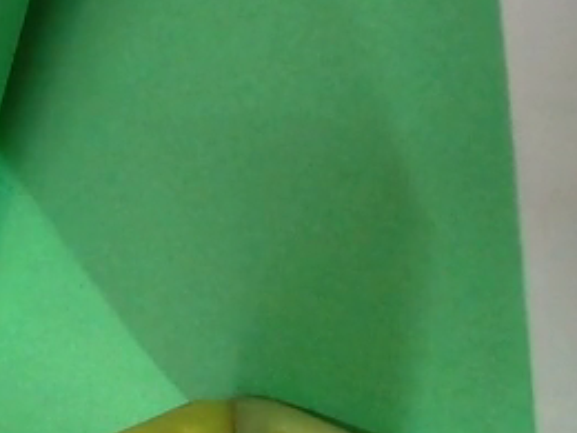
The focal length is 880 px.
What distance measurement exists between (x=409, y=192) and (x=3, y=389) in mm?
77

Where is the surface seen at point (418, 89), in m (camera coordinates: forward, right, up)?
(0.066, 0.010, 0.010)

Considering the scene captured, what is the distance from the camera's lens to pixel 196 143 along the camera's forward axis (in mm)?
81

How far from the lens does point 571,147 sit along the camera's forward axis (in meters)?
0.06

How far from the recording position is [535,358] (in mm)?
71

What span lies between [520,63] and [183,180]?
3.6 cm

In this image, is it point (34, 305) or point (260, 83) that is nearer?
point (260, 83)

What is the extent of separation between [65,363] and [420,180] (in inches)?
2.38

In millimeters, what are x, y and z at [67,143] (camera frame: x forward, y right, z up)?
(92, -24, 8)

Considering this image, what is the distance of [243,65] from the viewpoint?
0.243 ft

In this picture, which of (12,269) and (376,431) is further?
(12,269)

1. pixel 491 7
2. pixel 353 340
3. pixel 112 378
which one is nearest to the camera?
pixel 491 7

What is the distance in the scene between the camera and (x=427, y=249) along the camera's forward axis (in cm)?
7.2

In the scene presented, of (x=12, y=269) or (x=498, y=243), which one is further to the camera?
(x=12, y=269)

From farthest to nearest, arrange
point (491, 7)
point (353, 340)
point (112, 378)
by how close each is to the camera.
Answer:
point (112, 378) > point (353, 340) > point (491, 7)

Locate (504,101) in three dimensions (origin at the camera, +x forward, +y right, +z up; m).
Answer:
(0.063, 0.015, 0.008)

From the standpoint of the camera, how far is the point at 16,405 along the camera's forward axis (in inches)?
4.81

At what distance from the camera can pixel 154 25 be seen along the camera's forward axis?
0.255ft

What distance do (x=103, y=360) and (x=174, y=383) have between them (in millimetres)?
11

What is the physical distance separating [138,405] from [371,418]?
0.03m

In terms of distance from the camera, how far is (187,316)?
0.306ft

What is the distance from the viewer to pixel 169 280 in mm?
93
